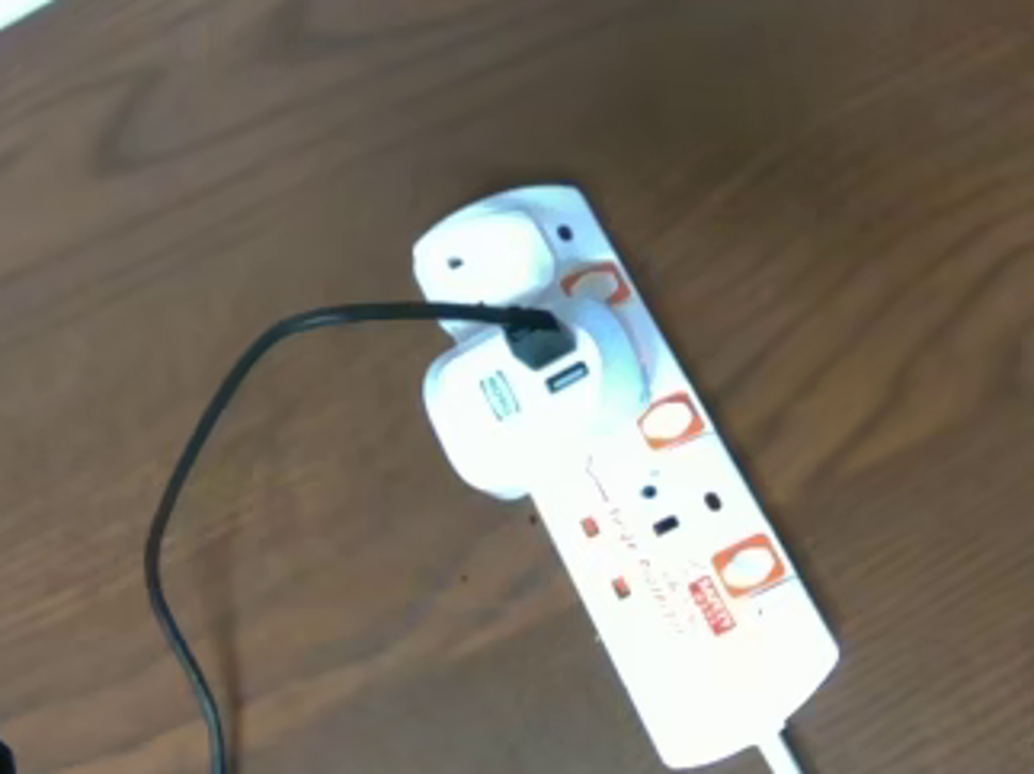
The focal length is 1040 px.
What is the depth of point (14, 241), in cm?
44.9
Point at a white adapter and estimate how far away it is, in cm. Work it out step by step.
Location: (568, 417)
Edges: (455, 217), (753, 746)
Span in the image = sqrt((753 - 455)^2 + (746 - 217)^2) = 607 px
True span: about 20.3 cm
Depth = focal length * true span / span in the image = 1040 * 20.3 / 607 = 34.8 cm
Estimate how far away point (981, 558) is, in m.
0.339
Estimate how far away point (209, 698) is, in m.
0.378
